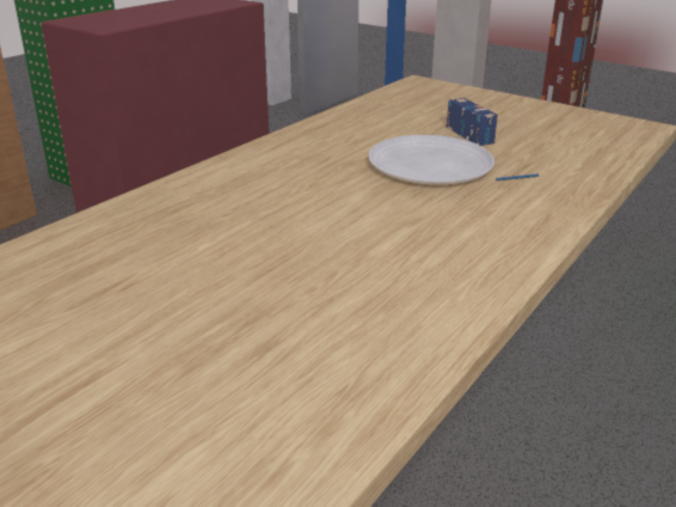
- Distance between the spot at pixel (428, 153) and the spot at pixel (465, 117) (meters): 0.114
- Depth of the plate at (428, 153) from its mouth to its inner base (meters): 0.012
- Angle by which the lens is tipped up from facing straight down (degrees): 60
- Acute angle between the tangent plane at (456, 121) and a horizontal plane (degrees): 90
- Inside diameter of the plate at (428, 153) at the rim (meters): 0.188
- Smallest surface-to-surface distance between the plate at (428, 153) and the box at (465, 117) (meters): 0.025
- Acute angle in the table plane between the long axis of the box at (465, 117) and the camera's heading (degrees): 24
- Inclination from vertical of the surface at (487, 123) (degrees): 0
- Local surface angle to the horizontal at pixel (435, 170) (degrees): 0
